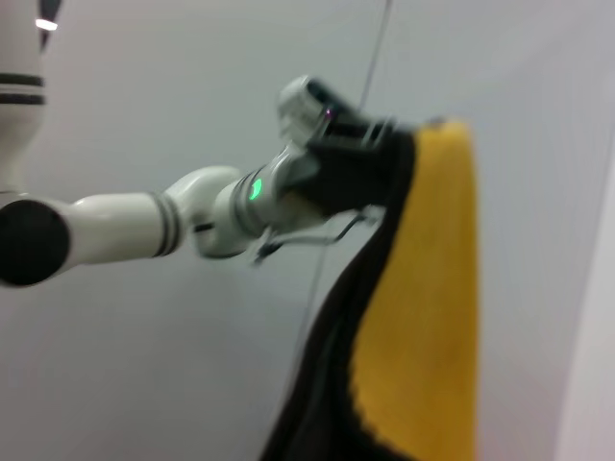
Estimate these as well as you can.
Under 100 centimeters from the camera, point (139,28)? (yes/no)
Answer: yes
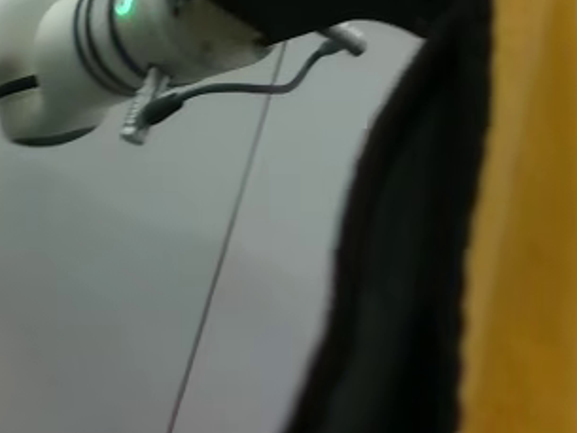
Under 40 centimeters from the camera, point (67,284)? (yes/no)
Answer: no
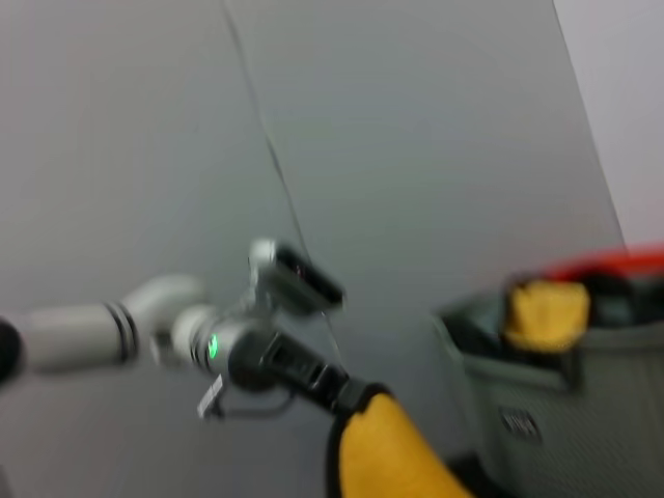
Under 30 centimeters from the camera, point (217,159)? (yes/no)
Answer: no
